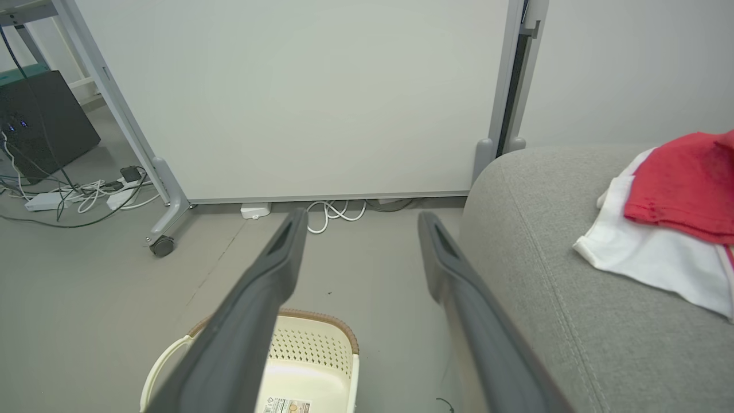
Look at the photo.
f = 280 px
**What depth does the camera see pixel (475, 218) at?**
450 mm

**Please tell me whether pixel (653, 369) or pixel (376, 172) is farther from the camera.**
pixel (376, 172)

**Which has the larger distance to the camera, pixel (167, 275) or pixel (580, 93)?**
pixel (167, 275)

